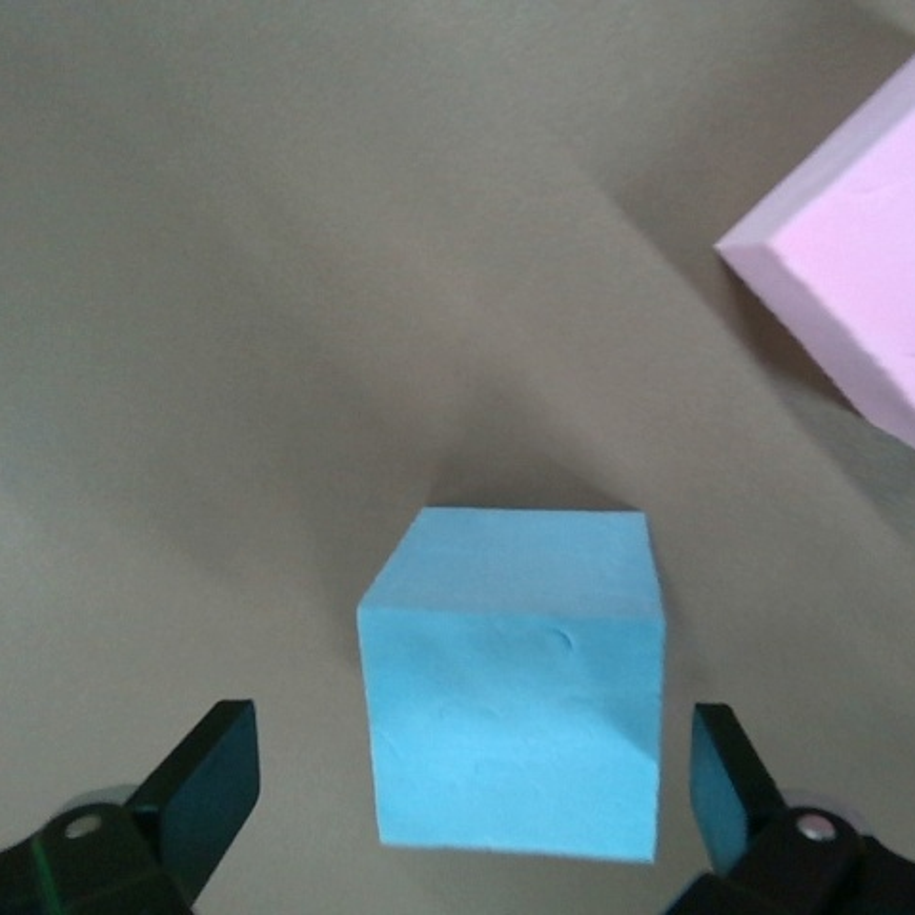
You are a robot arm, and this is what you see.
The lateral move that lines the hand up with the light blue cube seen at [517, 677] is 1 centimetre right.
